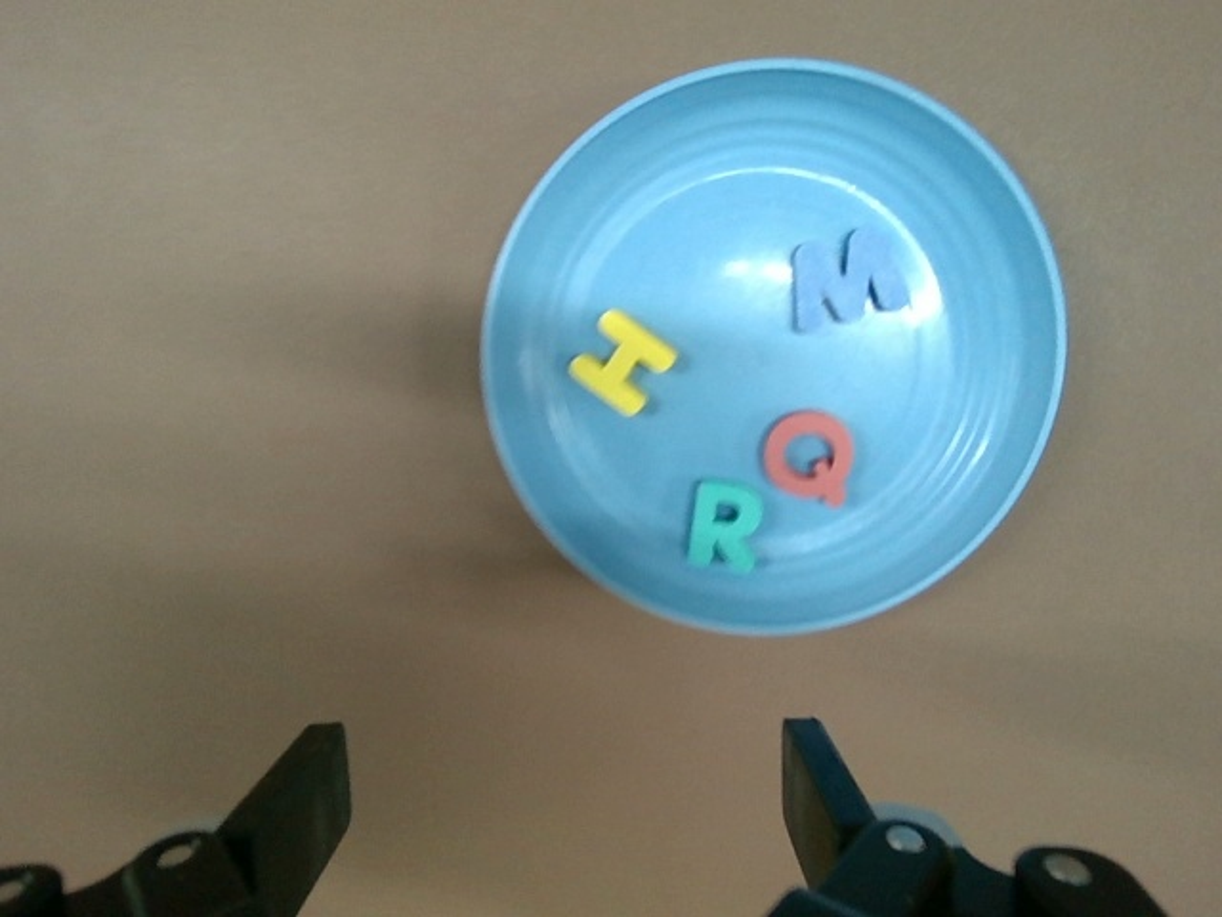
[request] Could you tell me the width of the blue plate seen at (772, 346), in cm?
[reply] 19.6
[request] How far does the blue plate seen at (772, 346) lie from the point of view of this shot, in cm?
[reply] 27.2
